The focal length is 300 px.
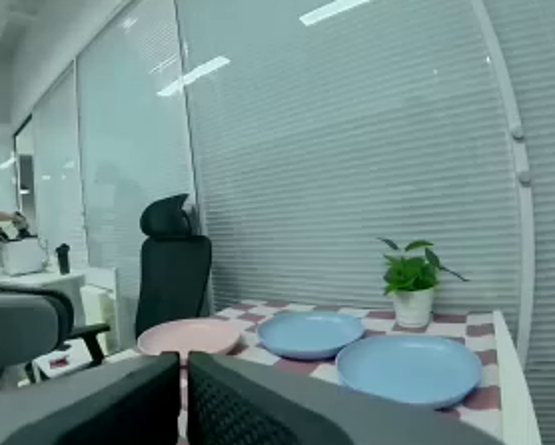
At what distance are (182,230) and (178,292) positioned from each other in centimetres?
24.1

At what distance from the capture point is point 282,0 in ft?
3.197

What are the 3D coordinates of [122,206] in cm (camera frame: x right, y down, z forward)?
(-83.8, -8.3, 149.8)

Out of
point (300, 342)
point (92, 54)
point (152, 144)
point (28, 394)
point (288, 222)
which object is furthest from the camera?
point (92, 54)

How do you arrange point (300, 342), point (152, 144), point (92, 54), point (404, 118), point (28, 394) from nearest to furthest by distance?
point (28, 394), point (300, 342), point (404, 118), point (152, 144), point (92, 54)

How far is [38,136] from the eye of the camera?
2.099 metres

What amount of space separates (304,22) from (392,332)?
0.982 m

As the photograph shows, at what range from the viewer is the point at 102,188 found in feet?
5.204

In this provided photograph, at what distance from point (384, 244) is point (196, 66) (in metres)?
1.016

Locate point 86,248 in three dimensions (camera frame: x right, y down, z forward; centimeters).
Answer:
(-124.7, 19.2, 172.8)

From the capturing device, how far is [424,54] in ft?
2.662

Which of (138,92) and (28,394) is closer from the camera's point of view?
(28,394)

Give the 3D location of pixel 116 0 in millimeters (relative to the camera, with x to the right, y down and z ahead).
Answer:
(-892, -1376, 1382)

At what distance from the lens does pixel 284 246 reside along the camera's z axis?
108.6cm

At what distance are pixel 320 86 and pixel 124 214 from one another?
3.865 ft

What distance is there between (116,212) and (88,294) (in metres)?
0.488

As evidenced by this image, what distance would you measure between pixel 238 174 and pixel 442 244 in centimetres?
71.8

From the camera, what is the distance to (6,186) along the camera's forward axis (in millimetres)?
2537

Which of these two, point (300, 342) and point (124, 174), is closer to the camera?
point (300, 342)

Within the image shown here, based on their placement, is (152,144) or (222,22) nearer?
(222,22)

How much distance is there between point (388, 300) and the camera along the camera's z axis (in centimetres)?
93.4

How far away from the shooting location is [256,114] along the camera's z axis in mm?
1082

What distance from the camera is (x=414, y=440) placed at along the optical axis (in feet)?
0.194
